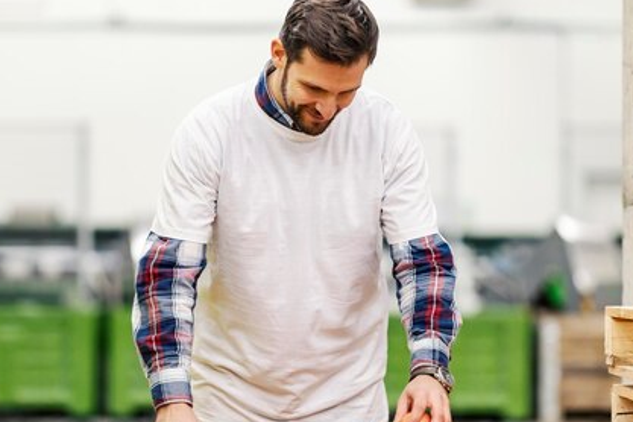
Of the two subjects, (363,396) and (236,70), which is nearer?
(363,396)

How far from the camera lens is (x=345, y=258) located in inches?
115

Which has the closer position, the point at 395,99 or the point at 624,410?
the point at 624,410

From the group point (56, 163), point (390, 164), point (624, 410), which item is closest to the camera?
point (624, 410)

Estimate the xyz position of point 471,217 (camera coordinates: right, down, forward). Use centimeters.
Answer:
(156, 7, 1245)

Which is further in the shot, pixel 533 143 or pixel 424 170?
pixel 533 143

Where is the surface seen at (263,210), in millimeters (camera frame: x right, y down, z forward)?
(-124, -2, 2890)

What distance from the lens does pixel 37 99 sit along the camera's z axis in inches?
480

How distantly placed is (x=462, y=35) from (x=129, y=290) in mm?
4418

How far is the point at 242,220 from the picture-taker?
9.48 feet

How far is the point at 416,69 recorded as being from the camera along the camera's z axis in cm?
1235

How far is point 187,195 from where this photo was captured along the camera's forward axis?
9.34ft

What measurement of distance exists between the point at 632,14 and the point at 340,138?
0.89 m

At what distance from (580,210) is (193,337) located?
9.73 metres

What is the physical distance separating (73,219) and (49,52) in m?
1.86

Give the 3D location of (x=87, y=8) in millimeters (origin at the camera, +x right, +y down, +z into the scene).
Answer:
(-2285, -2020, 12364)

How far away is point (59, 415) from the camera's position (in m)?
10.2

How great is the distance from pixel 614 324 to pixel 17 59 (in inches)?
411

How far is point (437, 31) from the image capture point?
1238 centimetres

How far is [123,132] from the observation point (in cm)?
1231

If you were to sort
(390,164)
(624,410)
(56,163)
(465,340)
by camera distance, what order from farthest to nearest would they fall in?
(56,163)
(465,340)
(390,164)
(624,410)

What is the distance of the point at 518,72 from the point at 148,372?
10.2 metres

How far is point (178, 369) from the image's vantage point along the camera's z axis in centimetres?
265
